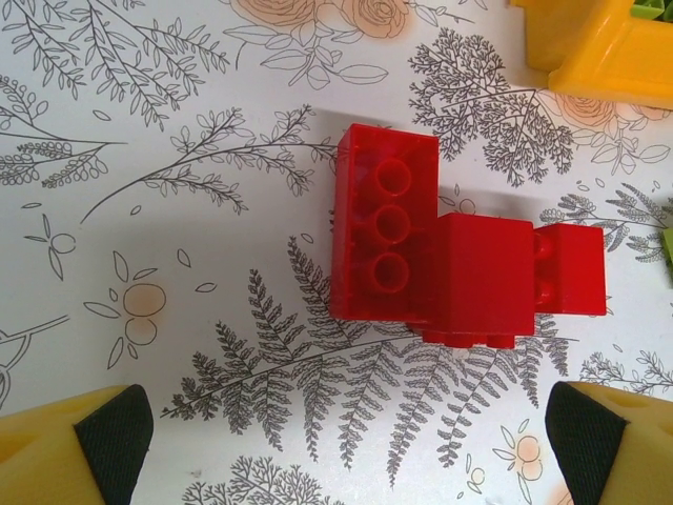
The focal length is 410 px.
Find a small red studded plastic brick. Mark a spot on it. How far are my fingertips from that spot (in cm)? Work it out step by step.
Where the fingertips would meet: pixel (347, 403), depth ≈ 9.4 cm
Small red studded plastic brick: pixel (386, 167), depth ≈ 13.9 cm
Forward = object depth − fingertip depth = 13.9 − 9.4 = 4.5 cm
Right of the fingertips ≈ 1.4 cm
Down from the fingertips ≈ -6.3 cm
Total distance = √(forward² + right² + down²) = √(4.5² + 1.4² + (-6.3)²) = 7.9 cm
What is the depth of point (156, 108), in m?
0.14
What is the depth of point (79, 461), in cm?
7.1
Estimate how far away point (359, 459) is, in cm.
14.5
